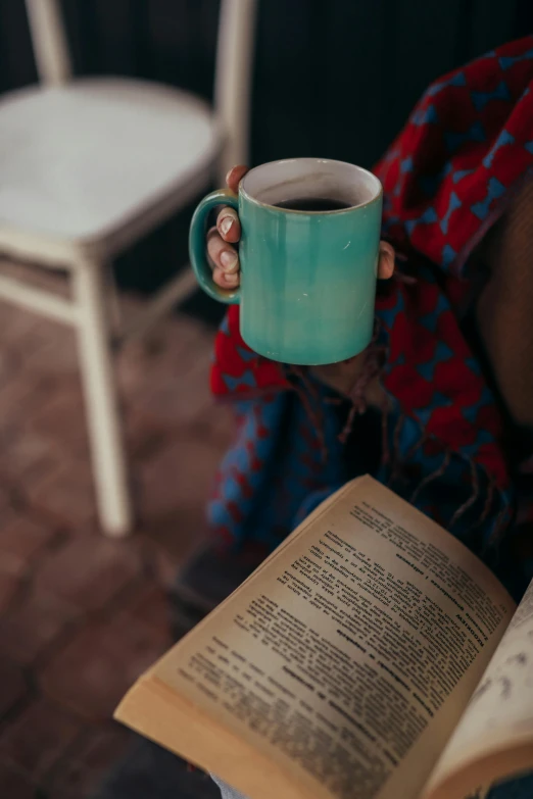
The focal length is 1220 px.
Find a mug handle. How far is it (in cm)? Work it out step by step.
Position in the image: (200, 246)
Edge pixels: (208, 194), (213, 299)
Span in the image = √((213 - 208)² + (299 - 194)²) = 105 px
Actual span ≈ 5.5 cm
Depth = focal length × actual span / span in the image = 1220 × 5.5 / 105 = 63.9 cm
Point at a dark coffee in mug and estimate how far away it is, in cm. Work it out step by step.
Position in the image: (312, 204)
Edge pixels: (275, 204), (349, 205)
Span in the image = √((349 - 275)² + (205 - 204)²) = 74 px
Actual span ≈ 3.8 cm
Depth = focal length × actual span / span in the image = 1220 × 3.8 / 74 = 62.6 cm
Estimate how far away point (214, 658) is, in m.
0.534
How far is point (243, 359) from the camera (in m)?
0.700
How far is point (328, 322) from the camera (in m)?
0.596
